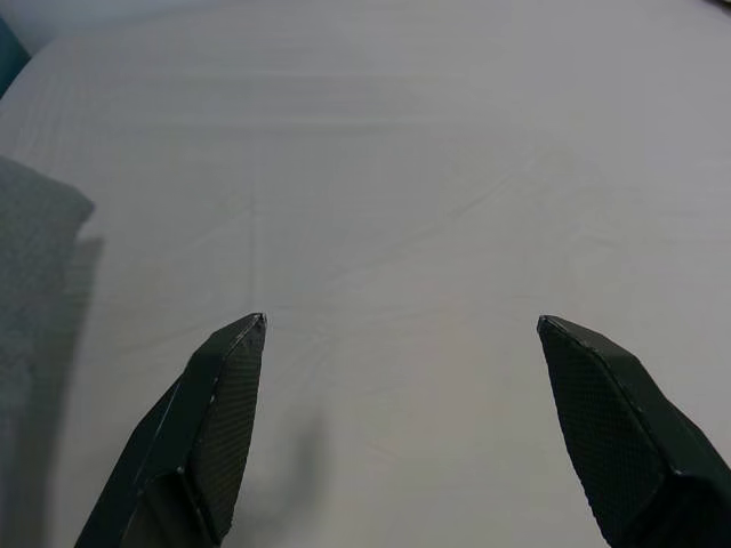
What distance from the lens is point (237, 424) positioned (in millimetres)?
88

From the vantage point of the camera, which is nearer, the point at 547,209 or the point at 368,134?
the point at 547,209

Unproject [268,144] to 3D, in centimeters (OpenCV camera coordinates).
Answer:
(-11.7, -15.0, 54.7)

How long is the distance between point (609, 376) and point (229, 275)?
0.396 meters

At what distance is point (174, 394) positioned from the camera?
0.076m

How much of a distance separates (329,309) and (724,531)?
0.347 meters

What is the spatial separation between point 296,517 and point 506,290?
0.786 feet

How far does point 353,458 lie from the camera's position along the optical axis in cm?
32.3

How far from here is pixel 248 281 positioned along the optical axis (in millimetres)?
429

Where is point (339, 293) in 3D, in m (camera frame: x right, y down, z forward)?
(-0.024, 0.022, 0.409)

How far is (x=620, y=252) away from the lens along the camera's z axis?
40.4cm

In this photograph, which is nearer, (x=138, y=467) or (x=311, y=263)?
(x=138, y=467)

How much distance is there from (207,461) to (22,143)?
704mm

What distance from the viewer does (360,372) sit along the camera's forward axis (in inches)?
14.24

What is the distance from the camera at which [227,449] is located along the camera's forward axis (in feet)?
0.269

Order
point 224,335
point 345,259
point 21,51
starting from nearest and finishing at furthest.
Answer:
point 224,335 < point 345,259 < point 21,51

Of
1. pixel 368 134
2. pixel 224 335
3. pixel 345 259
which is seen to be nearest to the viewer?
pixel 224 335

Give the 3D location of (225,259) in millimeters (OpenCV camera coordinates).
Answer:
(-139, -10, 448)

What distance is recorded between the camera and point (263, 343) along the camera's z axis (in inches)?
4.33

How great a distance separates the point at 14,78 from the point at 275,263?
2.190 feet

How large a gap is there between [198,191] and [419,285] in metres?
0.278

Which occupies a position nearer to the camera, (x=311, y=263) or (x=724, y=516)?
(x=724, y=516)

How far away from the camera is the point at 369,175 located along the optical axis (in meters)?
0.496
